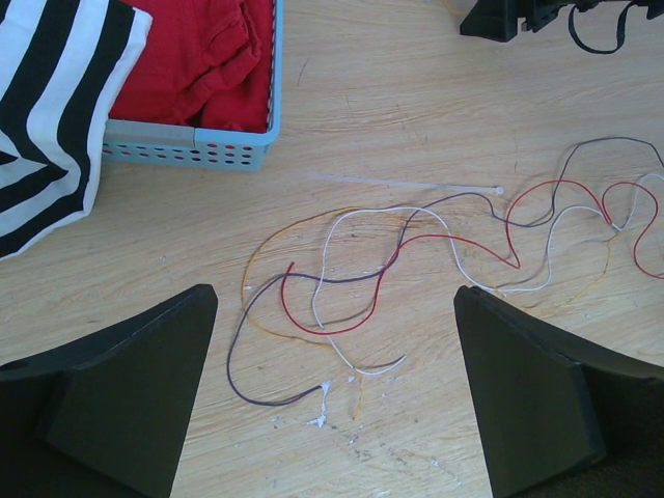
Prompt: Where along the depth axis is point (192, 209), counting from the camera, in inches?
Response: 14.7 in

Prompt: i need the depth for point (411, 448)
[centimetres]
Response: 36.5 cm

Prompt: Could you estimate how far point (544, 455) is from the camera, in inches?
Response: 3.3 in

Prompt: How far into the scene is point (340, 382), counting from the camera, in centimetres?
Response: 36.5 cm

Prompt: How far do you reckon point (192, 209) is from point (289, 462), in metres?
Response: 0.237 m

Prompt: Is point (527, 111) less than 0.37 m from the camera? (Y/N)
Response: N

